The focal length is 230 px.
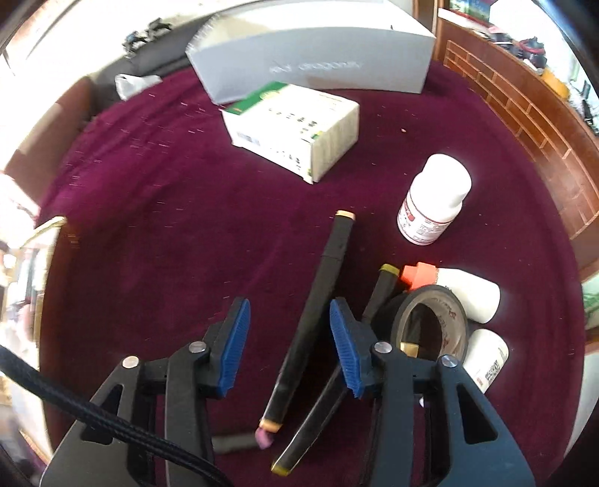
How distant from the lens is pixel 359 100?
0.213m

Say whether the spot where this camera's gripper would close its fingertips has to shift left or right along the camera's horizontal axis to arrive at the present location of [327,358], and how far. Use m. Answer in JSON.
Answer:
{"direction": "right", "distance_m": 0.021}

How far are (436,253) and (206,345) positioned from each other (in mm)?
146

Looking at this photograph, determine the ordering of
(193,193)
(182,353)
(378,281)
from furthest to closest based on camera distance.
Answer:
1. (193,193)
2. (378,281)
3. (182,353)

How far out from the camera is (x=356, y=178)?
0.166 m

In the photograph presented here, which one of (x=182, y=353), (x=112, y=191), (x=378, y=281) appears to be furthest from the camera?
(x=112, y=191)

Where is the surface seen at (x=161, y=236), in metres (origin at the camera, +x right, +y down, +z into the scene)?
(-0.105, -0.007, 0.170)

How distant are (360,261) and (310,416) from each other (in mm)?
96

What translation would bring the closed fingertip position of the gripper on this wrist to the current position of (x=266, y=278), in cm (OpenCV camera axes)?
(-1.5, -1.6, 1.4)

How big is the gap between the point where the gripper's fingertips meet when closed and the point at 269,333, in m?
0.019

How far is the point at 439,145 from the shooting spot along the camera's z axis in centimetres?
17.2

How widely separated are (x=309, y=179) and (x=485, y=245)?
0.486 ft

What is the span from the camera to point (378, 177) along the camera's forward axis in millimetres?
164

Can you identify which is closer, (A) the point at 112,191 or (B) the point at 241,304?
(B) the point at 241,304

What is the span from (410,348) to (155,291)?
0.564ft

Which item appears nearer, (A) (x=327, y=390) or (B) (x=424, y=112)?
(A) (x=327, y=390)

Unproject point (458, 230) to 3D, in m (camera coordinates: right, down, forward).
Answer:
(0.126, -0.011, 0.137)

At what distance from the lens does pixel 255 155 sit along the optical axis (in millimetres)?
192

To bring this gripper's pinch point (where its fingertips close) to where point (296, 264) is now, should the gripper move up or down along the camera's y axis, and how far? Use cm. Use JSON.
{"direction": "up", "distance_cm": 2.5}

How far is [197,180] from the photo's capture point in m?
0.190

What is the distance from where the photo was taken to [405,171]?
6.43 inches

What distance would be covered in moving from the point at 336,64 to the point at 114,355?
0.347 meters

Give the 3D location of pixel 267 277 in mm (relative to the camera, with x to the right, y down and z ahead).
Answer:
(-13, 19, 143)

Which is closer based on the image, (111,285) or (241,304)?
(241,304)

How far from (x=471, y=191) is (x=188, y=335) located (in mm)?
248

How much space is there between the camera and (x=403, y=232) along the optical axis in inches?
5.53

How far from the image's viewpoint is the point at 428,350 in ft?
0.342
